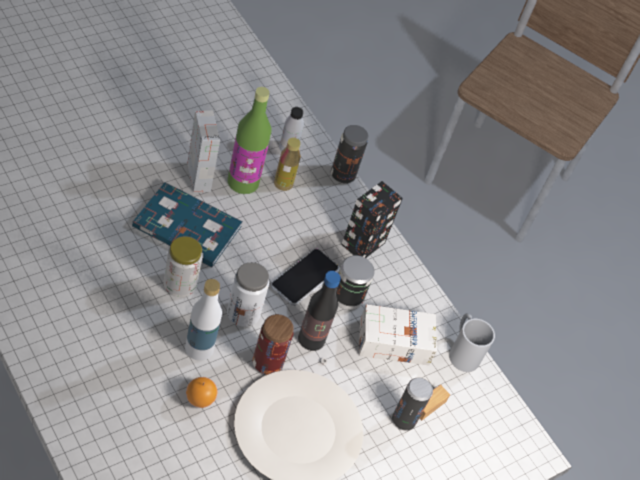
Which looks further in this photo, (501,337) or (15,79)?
(501,337)

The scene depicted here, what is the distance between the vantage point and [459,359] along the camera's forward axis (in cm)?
244.8

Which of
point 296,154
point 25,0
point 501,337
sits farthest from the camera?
point 501,337

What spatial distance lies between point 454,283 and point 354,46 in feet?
3.715

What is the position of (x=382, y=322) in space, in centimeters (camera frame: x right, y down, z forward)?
(13.3, 17.6, 243.3)

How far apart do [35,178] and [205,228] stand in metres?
0.401

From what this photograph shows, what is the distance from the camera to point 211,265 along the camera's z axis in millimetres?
2505

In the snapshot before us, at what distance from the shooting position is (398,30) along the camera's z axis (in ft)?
14.836

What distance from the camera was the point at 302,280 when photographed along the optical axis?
2527 mm

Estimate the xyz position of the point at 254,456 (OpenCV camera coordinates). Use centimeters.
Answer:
(-12.9, 42.5, 223.8)

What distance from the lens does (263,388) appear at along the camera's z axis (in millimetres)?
2336

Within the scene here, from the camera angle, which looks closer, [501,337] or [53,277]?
[53,277]

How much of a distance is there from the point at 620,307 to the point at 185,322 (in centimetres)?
196.0

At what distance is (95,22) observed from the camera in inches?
114.48

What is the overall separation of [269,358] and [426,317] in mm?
372

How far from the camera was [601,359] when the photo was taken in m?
3.721

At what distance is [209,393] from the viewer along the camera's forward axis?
2.259 meters
